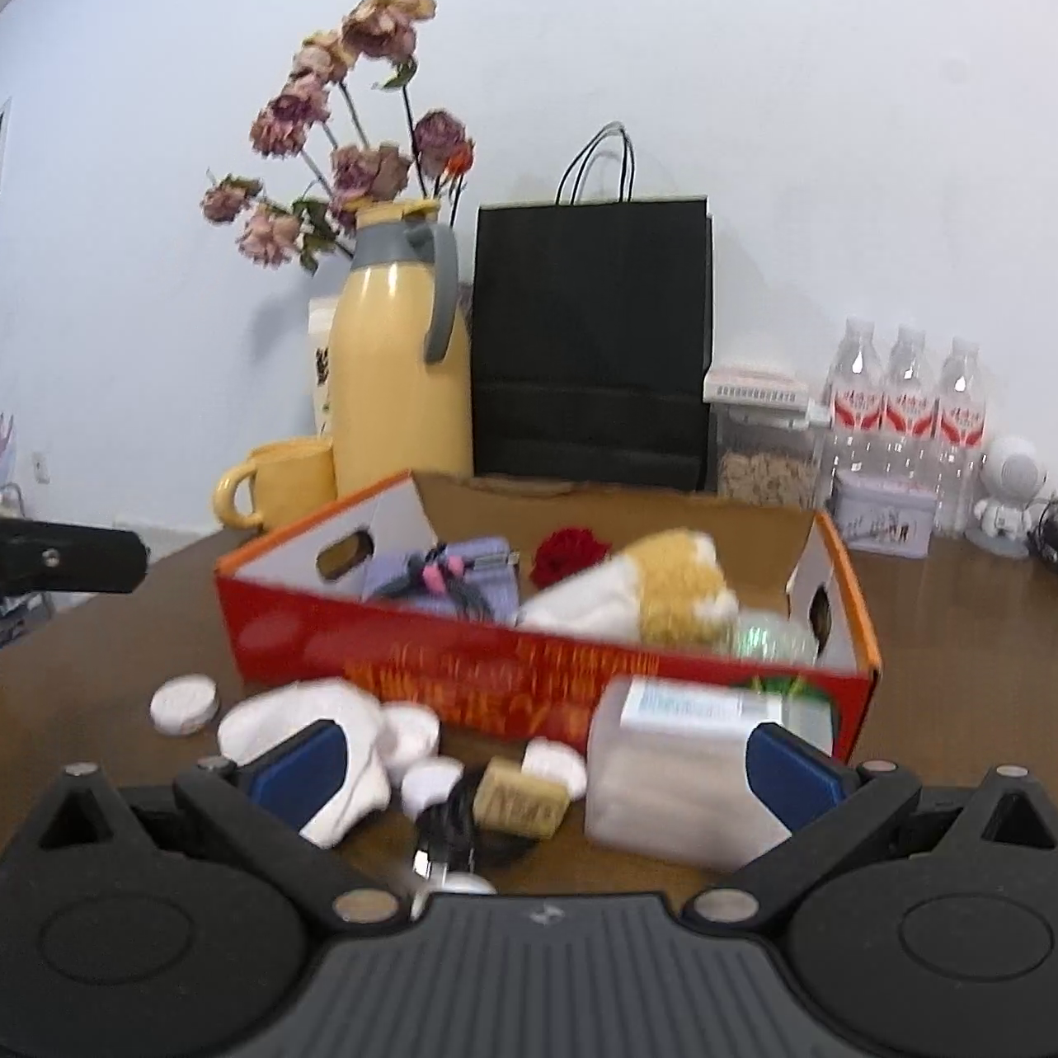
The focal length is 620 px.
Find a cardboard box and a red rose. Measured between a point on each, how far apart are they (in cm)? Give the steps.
Cardboard box: pixel (293, 624), depth ≈ 28.9 cm
Red rose: pixel (572, 549), depth ≈ 43.6 cm
Offset across the image ≈ 15.2 cm
Depth offset = 43.6 − 28.9 = 14.7 cm
Straight-line distance = √(offset across the image² + depth offset²) = √(15.2² + 14.7²) = 21.1 cm
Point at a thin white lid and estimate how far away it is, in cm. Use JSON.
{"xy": [183, 702], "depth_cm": 28.7}
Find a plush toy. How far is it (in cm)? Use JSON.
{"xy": [664, 594], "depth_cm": 27.3}
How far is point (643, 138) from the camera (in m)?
0.571
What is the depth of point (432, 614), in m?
0.258
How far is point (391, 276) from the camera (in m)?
0.490
